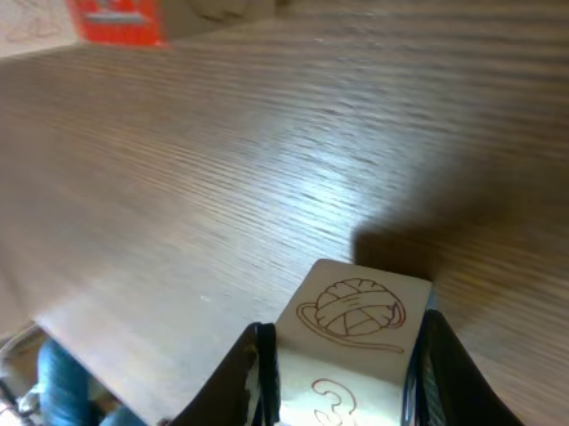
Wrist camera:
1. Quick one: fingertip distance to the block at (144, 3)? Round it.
My estimate: 0.08 meters.
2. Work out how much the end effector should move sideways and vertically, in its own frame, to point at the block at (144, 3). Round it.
The gripper should go 0.03 meters to the left and 0.07 meters up.
